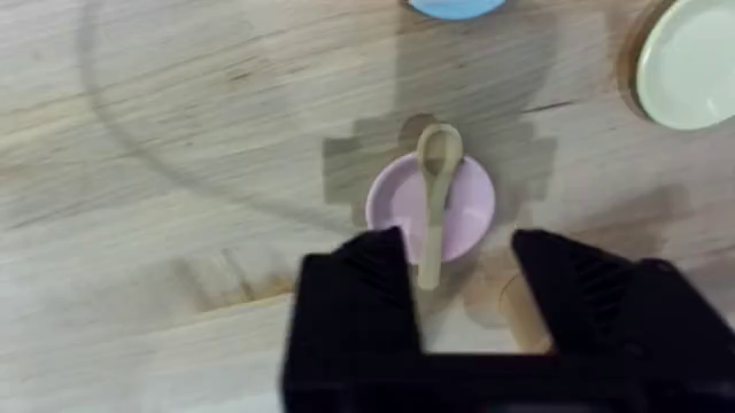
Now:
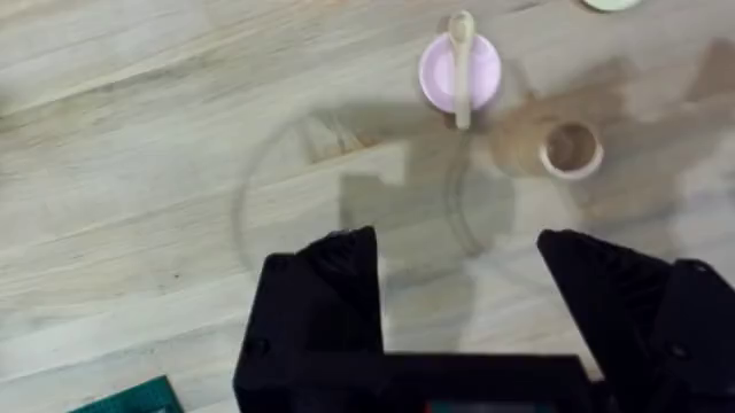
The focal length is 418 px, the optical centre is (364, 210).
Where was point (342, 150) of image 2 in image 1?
[249, 296]
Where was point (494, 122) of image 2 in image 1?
[475, 265]
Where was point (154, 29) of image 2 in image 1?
out of view
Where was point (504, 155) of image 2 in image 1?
[482, 303]
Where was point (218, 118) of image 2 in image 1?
[42, 254]
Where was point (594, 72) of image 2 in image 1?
[630, 207]
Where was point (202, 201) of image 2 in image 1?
[44, 353]
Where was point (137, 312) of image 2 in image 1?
out of view
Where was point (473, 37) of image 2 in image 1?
[460, 161]
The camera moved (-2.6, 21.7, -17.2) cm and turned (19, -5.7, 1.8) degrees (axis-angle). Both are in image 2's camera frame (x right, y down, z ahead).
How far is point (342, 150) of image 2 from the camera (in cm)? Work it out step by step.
Same point in image 1: (249, 296)
Lens distortion: small
Corrected for the turn = (249, 296) rotated by (-19, 5.7, -1.8) degrees = (286, 457)
Shift in y = 457 - 150 = 307 px
Pixels from centre = 457 - 210 = 247 px
Depth = (focal length * move down - pixels from centre * move ahead) / shift = (418 * 21.7 - 247 * (-17.2)) / 307 = (9070.6 - (-4248.4)) / 307 = 13319 / 307 = 43.4 cm
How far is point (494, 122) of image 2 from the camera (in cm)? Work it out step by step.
Same point in image 1: (475, 265)
Lens distortion: small
Corrected for the turn = (475, 265) rotated by (-19, 5.7, -1.8) degrees = (540, 418)
Shift in y = 418 - 122 = 296 px
Pixels from centre = 418 - 210 = 208 px
Depth = (focal length * move down - pixels from centre * move ahead) / shift = (418 * 21.7 - 208 * (-17.2)) / 296 = (9070.6 - (-3577.6)) / 296 = 12648.2 / 296 = 42.7 cm
